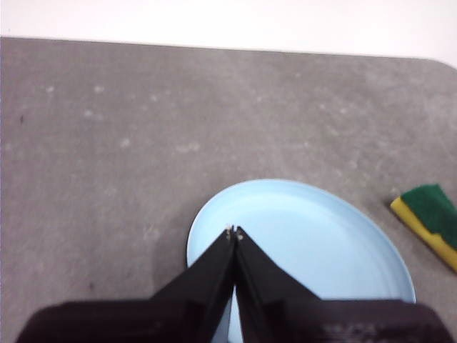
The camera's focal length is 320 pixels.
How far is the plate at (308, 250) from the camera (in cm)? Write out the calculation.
Physical span ≈ 20.2 cm
Edge pixels: (198, 212), (404, 263)
Span in the image = √((404 − 198)² + (263 − 212)²) = 212 px
Distance from the camera = focal length × physical span ÷ span in the image = 320 × 20.2 ÷ 212 = 30.5 cm
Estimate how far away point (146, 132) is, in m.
0.430
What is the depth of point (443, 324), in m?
0.054
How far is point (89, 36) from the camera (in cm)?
61.3
